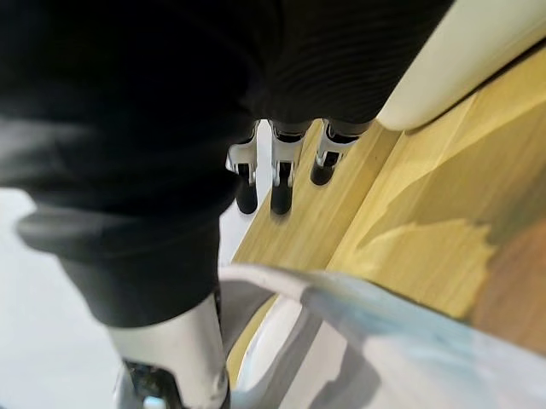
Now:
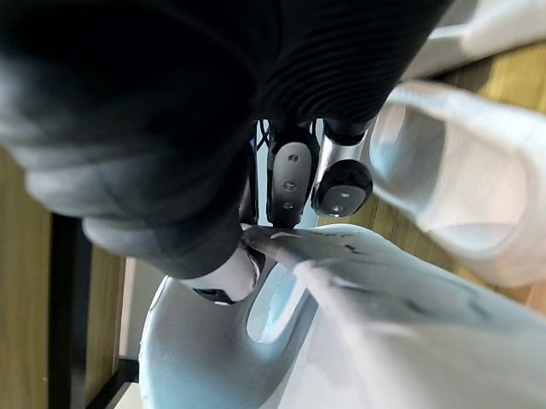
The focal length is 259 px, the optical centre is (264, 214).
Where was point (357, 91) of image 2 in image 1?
on the gripper
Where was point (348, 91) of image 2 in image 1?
on the gripper
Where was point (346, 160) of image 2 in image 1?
moved
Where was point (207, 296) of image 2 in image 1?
on the gripper
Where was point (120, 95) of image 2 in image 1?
on the gripper
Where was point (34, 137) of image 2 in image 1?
moved
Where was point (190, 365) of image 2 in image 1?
out of view
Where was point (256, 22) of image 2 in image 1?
on the gripper
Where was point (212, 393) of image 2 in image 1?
out of view
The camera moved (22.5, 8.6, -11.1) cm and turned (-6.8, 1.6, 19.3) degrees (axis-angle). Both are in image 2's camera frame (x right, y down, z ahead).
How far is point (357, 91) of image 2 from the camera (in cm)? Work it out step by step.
Same point in image 1: it moves with the camera, so can't triangulate
Estimated depth: about 7.0 cm
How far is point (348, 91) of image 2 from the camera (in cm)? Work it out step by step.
Same point in image 1: it moves with the camera, so can't triangulate
Estimated depth: about 6.9 cm
